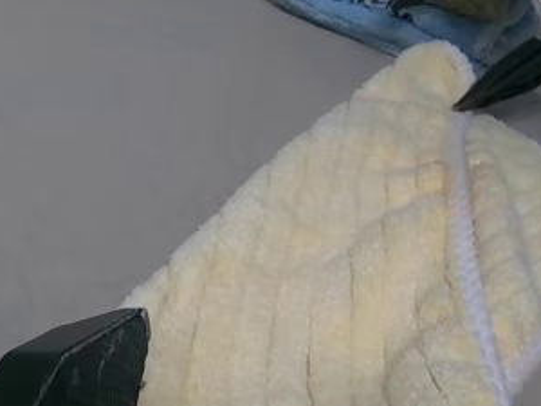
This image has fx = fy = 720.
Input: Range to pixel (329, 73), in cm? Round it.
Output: ~41cm
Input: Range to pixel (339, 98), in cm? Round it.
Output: ~39cm
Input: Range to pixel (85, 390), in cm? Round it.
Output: ~8cm
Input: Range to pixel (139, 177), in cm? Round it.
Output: ~29cm
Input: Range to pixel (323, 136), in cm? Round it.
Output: ~32cm
